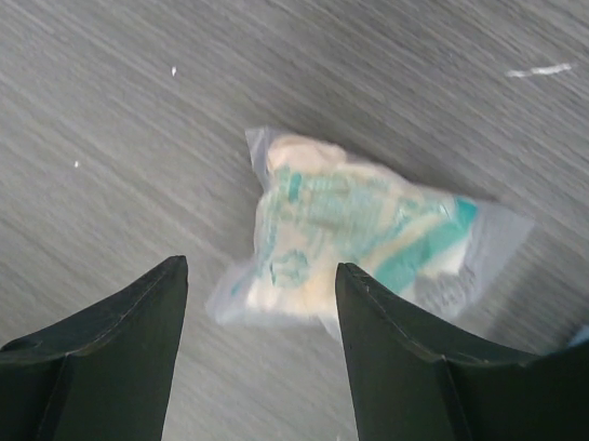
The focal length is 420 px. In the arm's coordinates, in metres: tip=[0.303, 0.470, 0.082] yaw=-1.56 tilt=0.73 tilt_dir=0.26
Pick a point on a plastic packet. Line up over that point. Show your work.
Plastic packet: at (334, 208)
Where the gripper would land: (277, 250)
Offset right in the image ≈ 0.023 m
Offset up in the image ≈ 0.018 m
Image right, in the arm's axes = (cos(yaw), sin(yaw)) = (cos(-1.56), sin(-1.56)) = (0.011, -1.000)
Image up, in the arm's axes = (-sin(yaw), cos(yaw)) = (1.000, 0.011)
Move = offset right * image right + offset up * image up = 0.023 * (0.011, -1.000) + 0.018 * (1.000, 0.011) = (0.018, -0.023) m
New position = tip + move = (0.303, 0.470) + (0.018, -0.023) = (0.321, 0.447) m
Length of the move = sqrt(0.018^2 + (-0.023)^2) = 0.029 m
Lined up to begin with (within 0.02 m)? 0.029 >= 0.02, so no
